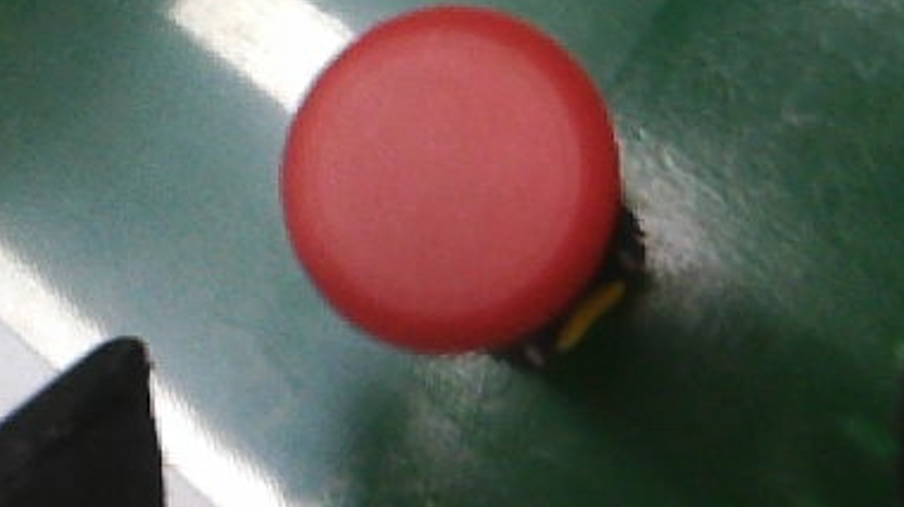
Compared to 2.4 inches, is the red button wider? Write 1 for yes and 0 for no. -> 0
